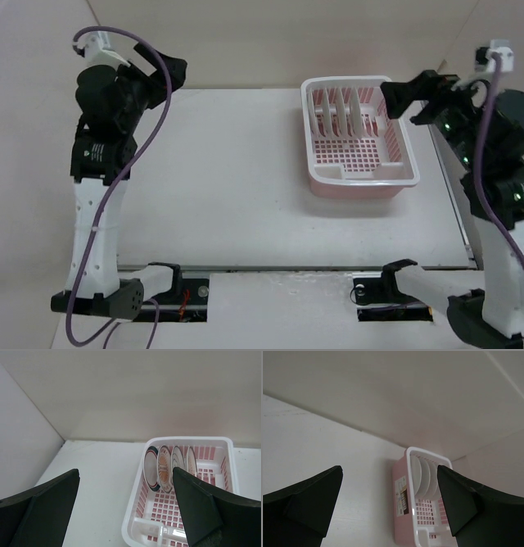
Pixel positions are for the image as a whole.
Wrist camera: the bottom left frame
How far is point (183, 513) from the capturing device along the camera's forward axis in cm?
11.9

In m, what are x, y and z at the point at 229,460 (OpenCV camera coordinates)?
(0.321, 0.033, 0.525)

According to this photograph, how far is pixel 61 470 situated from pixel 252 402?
0.931 meters

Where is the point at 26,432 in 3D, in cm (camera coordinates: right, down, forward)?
(-57.5, -9.5, 87.4)

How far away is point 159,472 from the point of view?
57.4 cm

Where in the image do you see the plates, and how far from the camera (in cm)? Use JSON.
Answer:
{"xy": [164, 467], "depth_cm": 62.8}

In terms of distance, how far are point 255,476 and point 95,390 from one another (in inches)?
29.10

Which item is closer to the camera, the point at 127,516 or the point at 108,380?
the point at 127,516

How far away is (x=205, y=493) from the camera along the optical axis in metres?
0.083

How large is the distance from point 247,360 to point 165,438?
0.349 m

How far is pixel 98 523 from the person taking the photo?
64.5cm

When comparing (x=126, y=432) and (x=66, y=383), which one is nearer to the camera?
(x=66, y=383)

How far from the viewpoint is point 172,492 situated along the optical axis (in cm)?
63.7

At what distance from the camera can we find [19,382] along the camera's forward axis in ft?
2.620

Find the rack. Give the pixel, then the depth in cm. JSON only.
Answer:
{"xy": [133, 516], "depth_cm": 50.7}

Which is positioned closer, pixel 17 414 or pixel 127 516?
pixel 127 516

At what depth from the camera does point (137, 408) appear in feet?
2.364

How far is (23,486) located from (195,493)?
3.337 ft

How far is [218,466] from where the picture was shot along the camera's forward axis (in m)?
0.648
